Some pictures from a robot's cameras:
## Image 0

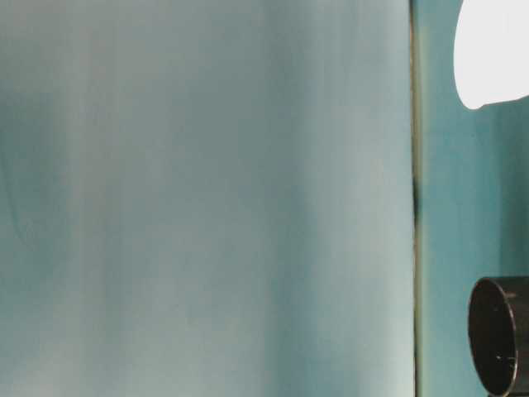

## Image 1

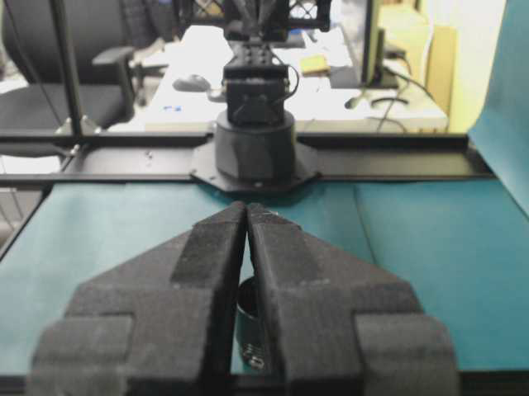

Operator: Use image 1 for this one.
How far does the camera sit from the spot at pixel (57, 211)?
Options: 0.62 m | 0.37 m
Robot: 0.62 m
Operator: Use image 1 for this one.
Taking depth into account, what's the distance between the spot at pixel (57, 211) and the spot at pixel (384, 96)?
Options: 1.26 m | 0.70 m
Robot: 0.70 m
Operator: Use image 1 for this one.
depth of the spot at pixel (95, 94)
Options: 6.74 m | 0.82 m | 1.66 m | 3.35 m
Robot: 1.66 m
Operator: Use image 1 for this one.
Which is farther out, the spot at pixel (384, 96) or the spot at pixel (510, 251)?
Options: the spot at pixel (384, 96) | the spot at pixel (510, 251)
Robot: the spot at pixel (384, 96)
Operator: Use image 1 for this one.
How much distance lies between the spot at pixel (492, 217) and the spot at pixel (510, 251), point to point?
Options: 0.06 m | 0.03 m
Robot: 0.06 m
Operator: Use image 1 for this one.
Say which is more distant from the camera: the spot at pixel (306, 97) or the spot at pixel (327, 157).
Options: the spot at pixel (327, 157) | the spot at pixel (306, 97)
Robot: the spot at pixel (306, 97)
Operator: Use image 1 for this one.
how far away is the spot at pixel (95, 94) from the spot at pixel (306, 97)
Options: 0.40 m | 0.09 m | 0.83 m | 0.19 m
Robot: 0.83 m
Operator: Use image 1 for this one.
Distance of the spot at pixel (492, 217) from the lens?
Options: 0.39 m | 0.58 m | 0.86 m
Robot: 0.58 m
